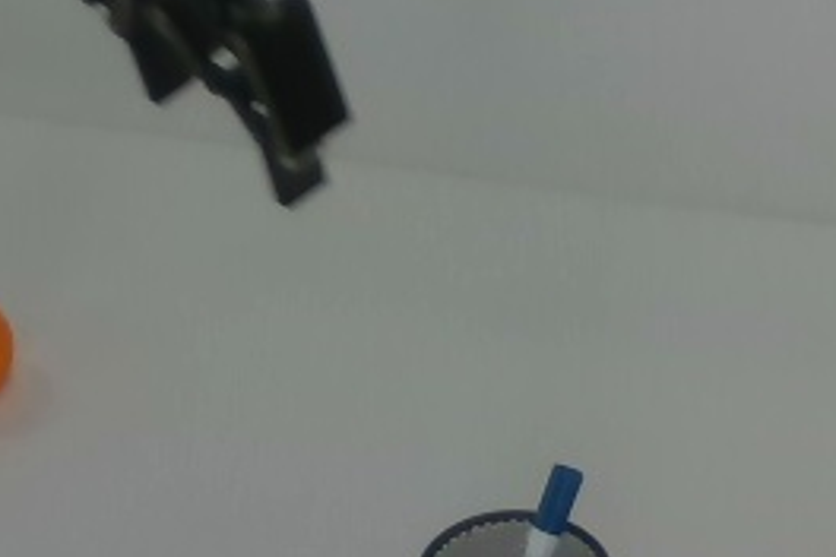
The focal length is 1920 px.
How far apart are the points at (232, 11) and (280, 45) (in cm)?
2.4
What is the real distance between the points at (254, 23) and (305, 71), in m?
0.027
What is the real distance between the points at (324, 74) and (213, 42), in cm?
4.4
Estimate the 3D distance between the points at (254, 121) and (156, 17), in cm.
5.2
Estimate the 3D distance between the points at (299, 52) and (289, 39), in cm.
0.7
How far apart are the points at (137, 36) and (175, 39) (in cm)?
7.9
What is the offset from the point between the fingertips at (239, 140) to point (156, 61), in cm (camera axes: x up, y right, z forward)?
3.3, -3.3, 1.2
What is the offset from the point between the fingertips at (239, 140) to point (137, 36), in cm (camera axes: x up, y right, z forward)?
4.2, -4.0, 0.1
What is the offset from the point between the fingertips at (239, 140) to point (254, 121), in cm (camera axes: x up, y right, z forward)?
0.3, 0.4, -7.0
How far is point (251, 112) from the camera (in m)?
0.694
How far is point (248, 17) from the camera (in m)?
0.658
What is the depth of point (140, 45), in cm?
77.0
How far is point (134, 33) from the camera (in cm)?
76.9
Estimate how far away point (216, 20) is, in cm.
67.1
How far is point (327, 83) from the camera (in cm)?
67.3
